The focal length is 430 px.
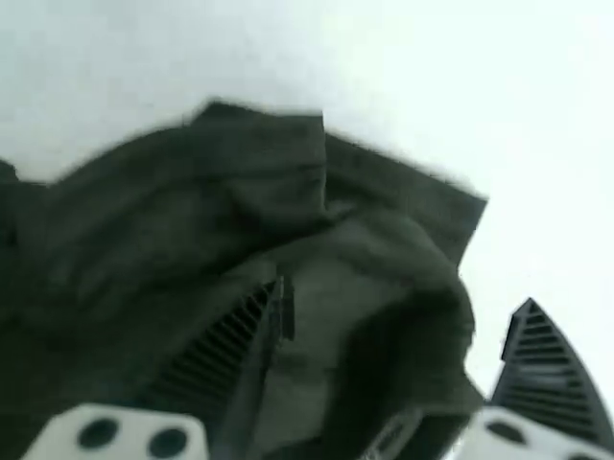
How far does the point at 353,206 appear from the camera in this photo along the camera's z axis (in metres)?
0.169

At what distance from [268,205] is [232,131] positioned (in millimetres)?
30

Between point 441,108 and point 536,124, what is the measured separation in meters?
0.038

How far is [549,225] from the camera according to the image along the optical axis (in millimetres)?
178

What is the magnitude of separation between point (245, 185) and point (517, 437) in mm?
120

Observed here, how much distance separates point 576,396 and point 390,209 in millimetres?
98

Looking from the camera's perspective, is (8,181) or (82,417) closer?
(82,417)

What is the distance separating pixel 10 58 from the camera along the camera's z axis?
0.528ft

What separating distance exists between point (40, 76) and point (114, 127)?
1.27 inches

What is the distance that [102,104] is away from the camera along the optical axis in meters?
0.165

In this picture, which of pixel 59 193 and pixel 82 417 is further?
pixel 59 193

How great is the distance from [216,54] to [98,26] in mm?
44

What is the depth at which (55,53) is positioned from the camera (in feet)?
0.528

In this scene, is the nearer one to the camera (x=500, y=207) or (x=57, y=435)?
(x=57, y=435)

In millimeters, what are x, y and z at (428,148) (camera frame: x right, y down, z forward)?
(44, -32, 171)

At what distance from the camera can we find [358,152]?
0.169m

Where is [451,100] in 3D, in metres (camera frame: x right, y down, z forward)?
(0.052, -0.050, 0.167)

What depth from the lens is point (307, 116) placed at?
16.3 centimetres

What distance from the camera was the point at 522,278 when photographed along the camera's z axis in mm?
182

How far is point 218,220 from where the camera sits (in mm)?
166

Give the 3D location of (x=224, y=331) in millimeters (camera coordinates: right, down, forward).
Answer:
(-22, 24, 105)
